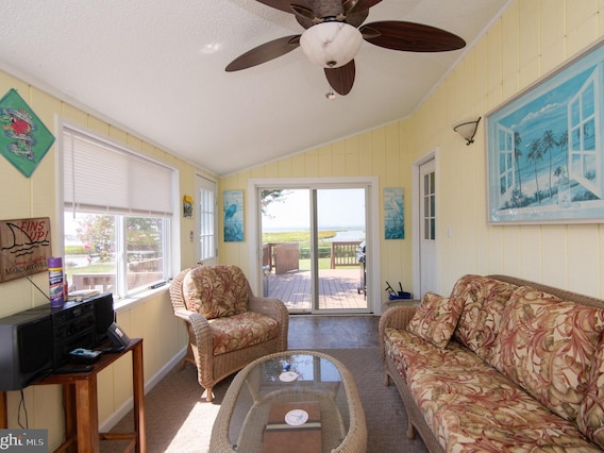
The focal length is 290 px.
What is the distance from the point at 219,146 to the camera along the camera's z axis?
3.19 meters

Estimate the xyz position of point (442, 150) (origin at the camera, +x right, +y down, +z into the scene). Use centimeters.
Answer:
(144, -77, 288)

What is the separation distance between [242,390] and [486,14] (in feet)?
9.55

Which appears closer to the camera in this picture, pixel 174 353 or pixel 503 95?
pixel 503 95

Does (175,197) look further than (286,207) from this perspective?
No

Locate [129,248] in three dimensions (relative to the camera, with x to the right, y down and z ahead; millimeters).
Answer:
(-1405, 179, 2427)

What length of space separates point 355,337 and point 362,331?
0.76ft

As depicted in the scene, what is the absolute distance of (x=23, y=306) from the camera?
59.1 inches

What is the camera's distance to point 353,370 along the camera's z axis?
2.62 metres

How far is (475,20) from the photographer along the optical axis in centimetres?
201

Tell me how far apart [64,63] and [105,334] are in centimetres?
143

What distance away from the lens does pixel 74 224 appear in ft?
6.21

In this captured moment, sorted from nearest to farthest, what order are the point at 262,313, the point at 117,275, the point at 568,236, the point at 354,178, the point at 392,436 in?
the point at 568,236, the point at 392,436, the point at 117,275, the point at 262,313, the point at 354,178

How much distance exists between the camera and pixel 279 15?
5.13 ft

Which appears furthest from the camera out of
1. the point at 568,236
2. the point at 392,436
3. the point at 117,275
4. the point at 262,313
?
the point at 262,313

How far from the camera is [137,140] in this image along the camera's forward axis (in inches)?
96.8

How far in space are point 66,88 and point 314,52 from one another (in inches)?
57.8

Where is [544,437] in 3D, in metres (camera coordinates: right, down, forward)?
(0.88, 0.76, 1.00)

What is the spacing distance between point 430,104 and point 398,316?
239 cm

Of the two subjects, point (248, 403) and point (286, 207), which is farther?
point (286, 207)

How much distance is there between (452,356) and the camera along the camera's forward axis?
67.4 inches

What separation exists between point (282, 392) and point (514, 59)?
8.30 ft

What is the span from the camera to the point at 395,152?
409 centimetres
